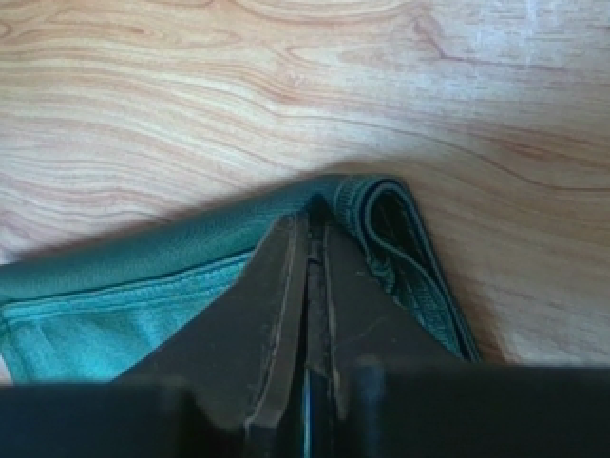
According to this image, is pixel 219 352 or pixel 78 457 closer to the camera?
pixel 78 457

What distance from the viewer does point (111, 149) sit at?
216 mm

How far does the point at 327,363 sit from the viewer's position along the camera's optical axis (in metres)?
0.082

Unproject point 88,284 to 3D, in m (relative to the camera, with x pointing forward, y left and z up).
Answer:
(0.252, 0.066, -0.016)

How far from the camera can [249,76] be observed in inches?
6.16

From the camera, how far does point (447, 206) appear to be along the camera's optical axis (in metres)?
0.133

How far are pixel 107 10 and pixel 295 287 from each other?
0.107 m

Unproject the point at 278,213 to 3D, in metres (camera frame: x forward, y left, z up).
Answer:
(0.164, 0.005, 0.003)

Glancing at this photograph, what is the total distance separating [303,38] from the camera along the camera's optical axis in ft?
0.460

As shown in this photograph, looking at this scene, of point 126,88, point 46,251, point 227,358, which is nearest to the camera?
point 227,358

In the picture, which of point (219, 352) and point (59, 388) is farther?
point (219, 352)

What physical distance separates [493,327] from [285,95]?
5.5cm

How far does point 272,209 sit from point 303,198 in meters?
0.011

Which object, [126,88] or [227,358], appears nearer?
[227,358]

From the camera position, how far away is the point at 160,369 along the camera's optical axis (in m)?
0.082

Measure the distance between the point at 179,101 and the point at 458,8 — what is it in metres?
0.083

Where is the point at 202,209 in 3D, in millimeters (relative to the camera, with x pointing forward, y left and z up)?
(194, 24, 5)

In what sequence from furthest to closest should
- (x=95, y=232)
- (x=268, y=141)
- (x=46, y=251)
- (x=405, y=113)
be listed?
1. (x=46, y=251)
2. (x=95, y=232)
3. (x=268, y=141)
4. (x=405, y=113)

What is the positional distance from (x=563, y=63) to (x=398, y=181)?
39mm

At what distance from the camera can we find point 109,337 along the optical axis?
0.842ft

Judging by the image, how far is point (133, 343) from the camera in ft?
0.803

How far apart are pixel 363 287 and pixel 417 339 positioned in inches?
0.66

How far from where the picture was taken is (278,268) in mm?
112
